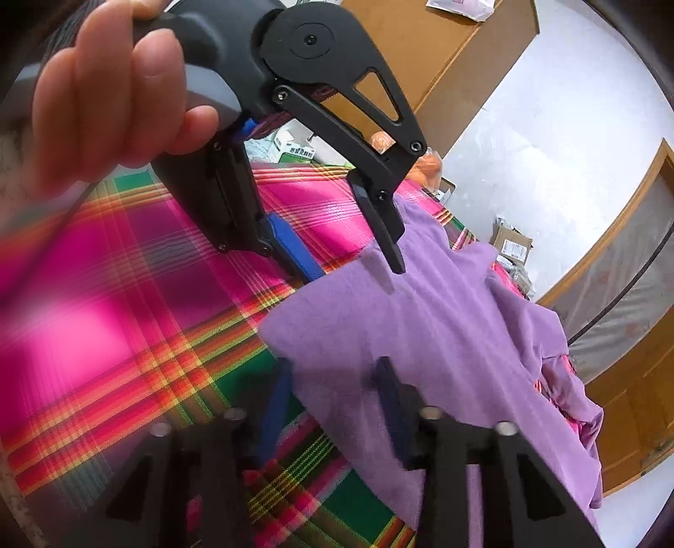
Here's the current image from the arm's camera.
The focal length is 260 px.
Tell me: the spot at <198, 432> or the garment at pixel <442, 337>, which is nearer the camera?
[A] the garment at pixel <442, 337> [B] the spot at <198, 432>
B
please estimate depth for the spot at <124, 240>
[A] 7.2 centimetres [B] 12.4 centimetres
B
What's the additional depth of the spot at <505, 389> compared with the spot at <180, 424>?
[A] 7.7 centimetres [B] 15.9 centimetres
A
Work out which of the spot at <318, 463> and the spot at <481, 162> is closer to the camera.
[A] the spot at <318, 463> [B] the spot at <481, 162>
A
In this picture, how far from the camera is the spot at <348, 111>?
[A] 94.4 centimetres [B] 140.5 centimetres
A
